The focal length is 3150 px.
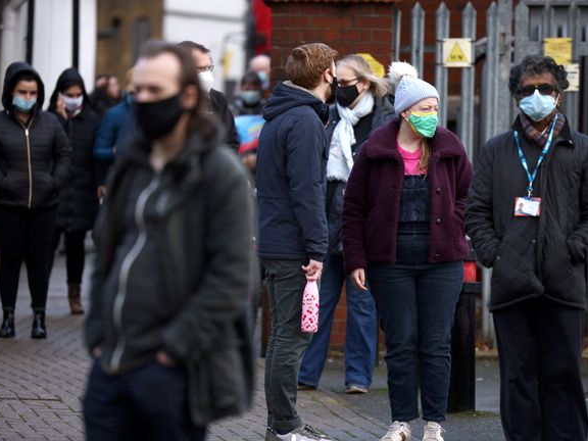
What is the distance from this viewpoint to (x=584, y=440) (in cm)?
1377

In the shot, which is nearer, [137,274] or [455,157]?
[137,274]

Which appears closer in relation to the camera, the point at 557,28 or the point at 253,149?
the point at 557,28

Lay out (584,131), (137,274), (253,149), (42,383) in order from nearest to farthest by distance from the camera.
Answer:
(137,274)
(42,383)
(584,131)
(253,149)

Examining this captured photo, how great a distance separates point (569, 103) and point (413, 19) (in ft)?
4.08

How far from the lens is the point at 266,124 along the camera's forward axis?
51.3ft

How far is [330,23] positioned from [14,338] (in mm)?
3556

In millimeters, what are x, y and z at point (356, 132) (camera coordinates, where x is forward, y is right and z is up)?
(19528, 390, 548)

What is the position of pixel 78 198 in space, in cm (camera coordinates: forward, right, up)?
(2699, -185, 19)

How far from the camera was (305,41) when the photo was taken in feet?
72.7

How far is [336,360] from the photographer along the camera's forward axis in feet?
73.1

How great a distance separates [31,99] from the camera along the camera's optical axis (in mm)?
23352

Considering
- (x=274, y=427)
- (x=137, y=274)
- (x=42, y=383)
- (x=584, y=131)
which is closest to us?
(x=137, y=274)

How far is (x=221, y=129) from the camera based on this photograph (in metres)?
9.35

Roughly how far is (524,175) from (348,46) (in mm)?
8599

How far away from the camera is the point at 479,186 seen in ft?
45.7

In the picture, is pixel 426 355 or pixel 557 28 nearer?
pixel 426 355

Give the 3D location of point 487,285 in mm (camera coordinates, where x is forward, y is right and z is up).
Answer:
(22470, 1383, -463)

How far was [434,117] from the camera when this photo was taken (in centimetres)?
1549

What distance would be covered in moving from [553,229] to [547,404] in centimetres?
82

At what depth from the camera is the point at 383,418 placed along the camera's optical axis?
1782cm

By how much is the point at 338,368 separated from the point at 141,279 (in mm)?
12894

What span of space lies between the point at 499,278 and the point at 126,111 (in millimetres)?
12543
